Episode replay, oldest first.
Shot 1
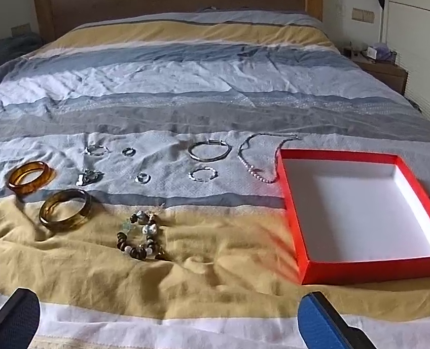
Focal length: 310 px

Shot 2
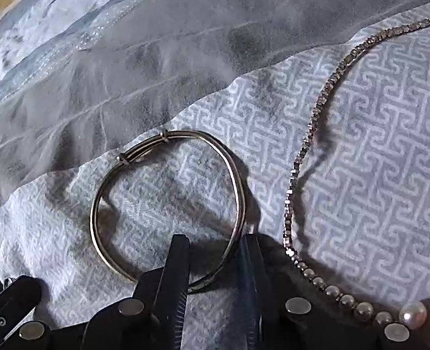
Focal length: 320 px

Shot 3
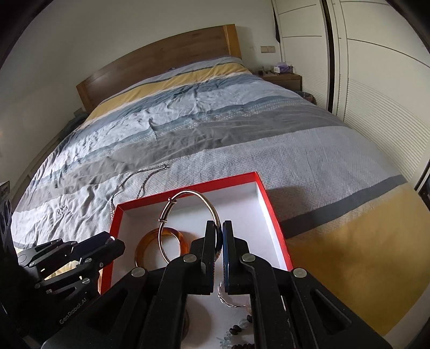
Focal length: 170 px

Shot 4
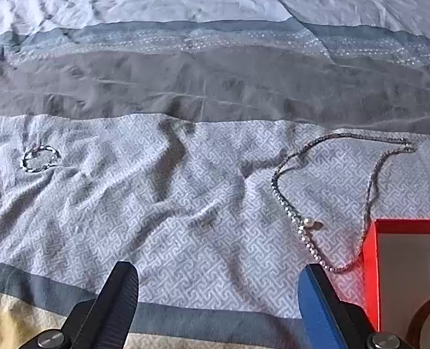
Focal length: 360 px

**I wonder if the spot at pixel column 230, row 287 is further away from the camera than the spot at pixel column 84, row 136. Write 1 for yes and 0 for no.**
0

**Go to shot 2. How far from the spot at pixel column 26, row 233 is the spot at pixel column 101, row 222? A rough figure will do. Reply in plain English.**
The spot at pixel column 101, row 222 and the spot at pixel column 26, row 233 sit about 6 centimeters from each other.

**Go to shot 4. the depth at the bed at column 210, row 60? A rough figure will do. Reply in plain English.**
As far as I can tell, the bed at column 210, row 60 is 42 centimeters from the camera.

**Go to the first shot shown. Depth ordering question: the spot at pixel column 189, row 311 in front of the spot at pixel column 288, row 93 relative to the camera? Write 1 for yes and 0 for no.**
1

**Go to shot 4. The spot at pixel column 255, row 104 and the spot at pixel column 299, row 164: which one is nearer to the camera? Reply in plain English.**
Looking at the spot at pixel column 255, row 104 and the spot at pixel column 299, row 164, what sits nearer the lens is the spot at pixel column 299, row 164.

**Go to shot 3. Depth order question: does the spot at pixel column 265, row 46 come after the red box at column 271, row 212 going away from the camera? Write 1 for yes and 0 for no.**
1

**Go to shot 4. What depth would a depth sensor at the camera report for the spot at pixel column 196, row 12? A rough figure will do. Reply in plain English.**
Looking through the camera, the spot at pixel column 196, row 12 is about 54 centimeters away.

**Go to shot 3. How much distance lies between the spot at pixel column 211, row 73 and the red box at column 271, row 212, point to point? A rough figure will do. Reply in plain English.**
Straight-line distance, the spot at pixel column 211, row 73 to the red box at column 271, row 212: 125 centimeters.

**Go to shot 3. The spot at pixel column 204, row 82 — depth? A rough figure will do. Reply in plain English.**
The distance between the lens and the spot at pixel column 204, row 82 is 94 centimeters.

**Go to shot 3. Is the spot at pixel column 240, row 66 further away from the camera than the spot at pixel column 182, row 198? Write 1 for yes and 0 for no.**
1

